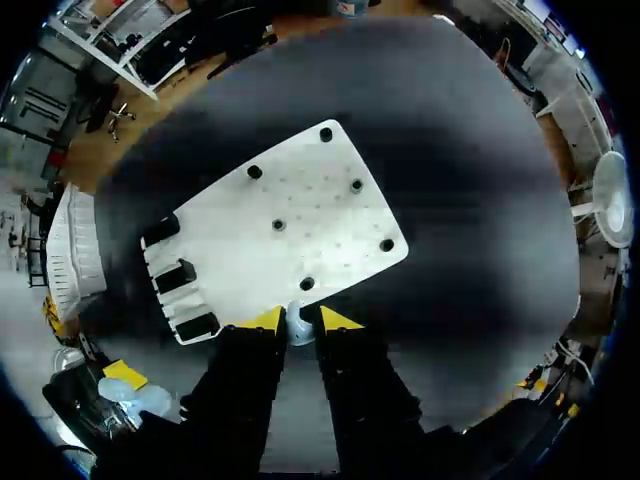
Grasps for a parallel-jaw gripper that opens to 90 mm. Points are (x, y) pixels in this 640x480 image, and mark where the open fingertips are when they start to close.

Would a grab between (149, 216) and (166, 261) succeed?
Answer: Yes

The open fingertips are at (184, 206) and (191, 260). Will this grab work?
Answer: No

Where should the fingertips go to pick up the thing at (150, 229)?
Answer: [[161, 216], [169, 247]]

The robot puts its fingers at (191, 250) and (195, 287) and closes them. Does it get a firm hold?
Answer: Yes

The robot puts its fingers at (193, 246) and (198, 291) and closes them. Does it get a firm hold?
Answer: Yes

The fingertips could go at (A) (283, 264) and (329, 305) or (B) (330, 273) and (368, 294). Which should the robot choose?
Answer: A

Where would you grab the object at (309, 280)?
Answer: [[293, 272], [322, 293]]

